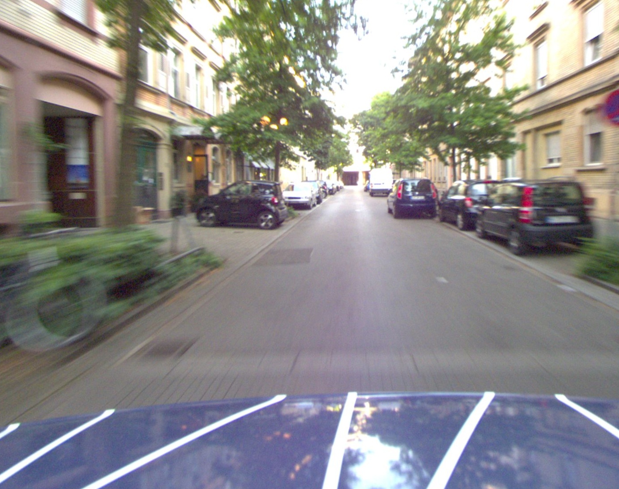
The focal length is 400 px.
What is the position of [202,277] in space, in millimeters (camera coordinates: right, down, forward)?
(-1756, 523, 7287)

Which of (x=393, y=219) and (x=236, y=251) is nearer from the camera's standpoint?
(x=236, y=251)

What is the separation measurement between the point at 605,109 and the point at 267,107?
11794 mm

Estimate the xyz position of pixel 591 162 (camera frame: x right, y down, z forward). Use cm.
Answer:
(983, -279, 1283)

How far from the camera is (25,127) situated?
29.8 feet

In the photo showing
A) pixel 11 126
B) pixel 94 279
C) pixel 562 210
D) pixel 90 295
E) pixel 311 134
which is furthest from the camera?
pixel 311 134

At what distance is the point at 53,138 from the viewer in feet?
39.7

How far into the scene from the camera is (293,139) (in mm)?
15392

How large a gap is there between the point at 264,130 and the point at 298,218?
430 centimetres

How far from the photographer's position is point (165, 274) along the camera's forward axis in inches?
253

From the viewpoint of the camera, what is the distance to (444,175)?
115 ft

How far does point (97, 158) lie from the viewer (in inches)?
476

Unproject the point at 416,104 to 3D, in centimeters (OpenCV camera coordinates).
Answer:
(396, -509, 1389)

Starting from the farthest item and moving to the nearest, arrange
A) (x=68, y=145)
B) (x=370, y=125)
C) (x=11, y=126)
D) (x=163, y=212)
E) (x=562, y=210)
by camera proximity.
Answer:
(x=370, y=125), (x=163, y=212), (x=68, y=145), (x=11, y=126), (x=562, y=210)

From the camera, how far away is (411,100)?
15.1m

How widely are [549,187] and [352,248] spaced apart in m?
4.53

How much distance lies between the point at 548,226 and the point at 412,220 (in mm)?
7658

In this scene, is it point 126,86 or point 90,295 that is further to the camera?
point 126,86

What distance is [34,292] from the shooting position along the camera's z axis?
465 cm

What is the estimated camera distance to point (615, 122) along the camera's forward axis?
5297mm

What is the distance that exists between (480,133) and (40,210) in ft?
47.0

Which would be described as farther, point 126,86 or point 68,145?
point 68,145

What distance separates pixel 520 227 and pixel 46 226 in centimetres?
966
